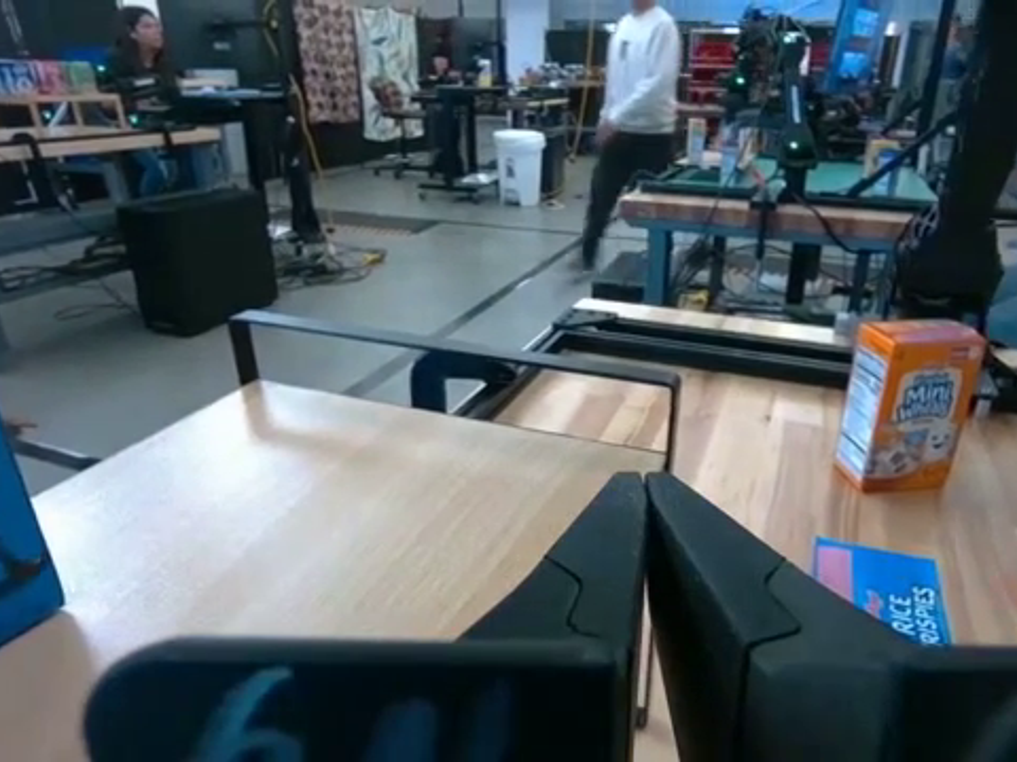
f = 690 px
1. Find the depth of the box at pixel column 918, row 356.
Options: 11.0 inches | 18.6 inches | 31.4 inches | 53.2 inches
18.6 inches
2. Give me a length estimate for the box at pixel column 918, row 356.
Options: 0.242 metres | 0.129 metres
0.129 metres
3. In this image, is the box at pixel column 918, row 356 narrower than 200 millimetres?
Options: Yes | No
Yes
